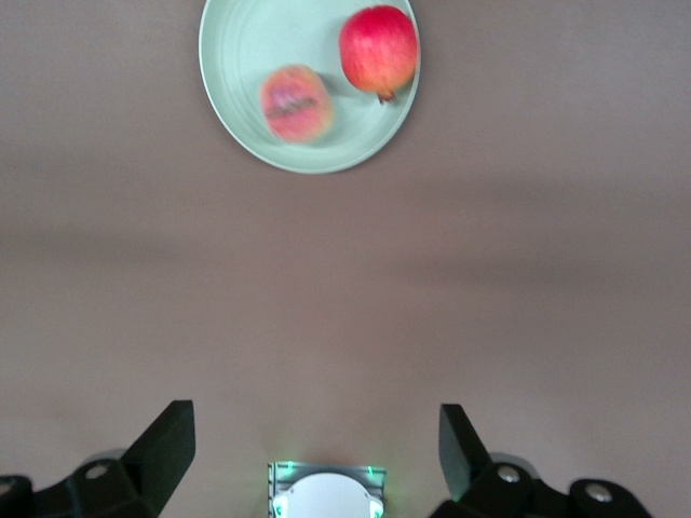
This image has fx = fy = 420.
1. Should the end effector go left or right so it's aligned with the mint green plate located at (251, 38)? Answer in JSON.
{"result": "left"}
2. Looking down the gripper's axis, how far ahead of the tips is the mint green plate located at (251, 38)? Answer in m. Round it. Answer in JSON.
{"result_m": 0.31}
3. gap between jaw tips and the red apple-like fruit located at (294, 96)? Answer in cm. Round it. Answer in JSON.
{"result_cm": 32}
